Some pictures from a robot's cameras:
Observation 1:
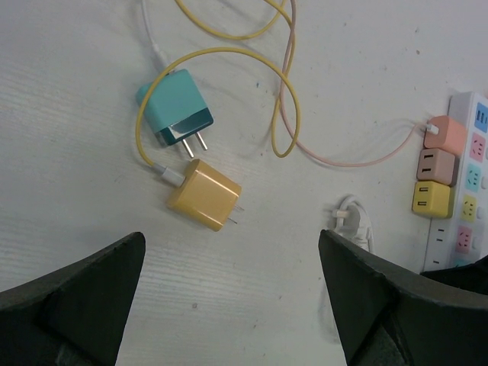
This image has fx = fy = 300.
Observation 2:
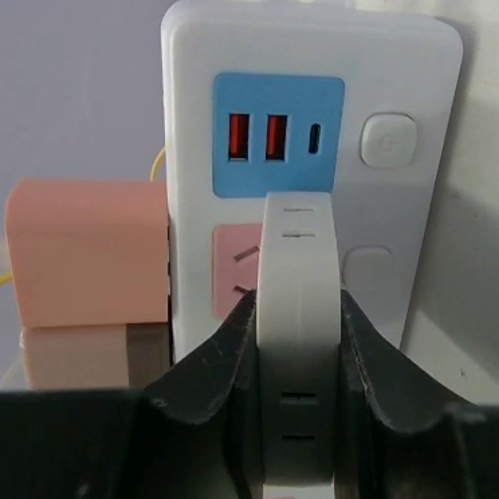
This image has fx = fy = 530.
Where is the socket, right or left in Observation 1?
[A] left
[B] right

[B] right

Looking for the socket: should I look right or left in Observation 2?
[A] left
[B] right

[B] right

